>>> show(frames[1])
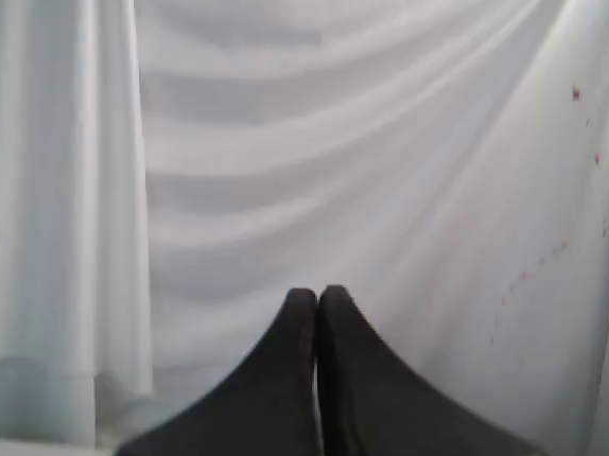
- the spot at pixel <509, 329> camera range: 81.2 centimeters.
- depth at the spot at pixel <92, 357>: 72.9 centimeters.
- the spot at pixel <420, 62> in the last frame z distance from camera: 72.8 centimeters.
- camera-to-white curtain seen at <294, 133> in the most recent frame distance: 70.8 centimeters.
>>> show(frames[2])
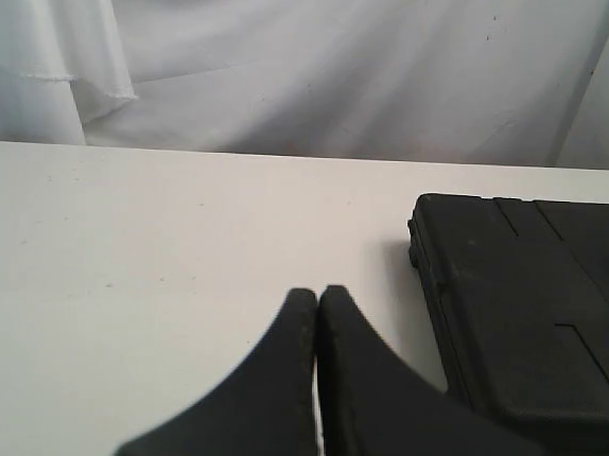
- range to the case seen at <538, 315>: 33.2 centimeters.
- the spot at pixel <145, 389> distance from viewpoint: 36.0 centimeters.
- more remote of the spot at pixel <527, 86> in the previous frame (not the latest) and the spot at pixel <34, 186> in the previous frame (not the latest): The spot at pixel <527, 86> in the previous frame (not the latest).
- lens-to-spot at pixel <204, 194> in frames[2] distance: 59.2 centimeters.
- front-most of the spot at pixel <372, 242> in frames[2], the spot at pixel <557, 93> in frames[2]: The spot at pixel <372, 242> in frames[2].
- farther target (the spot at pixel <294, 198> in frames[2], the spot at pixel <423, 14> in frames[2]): The spot at pixel <423, 14> in frames[2].
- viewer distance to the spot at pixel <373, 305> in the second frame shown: 43.9 centimeters.
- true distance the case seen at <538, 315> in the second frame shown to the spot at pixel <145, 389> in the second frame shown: 26.1 centimeters.
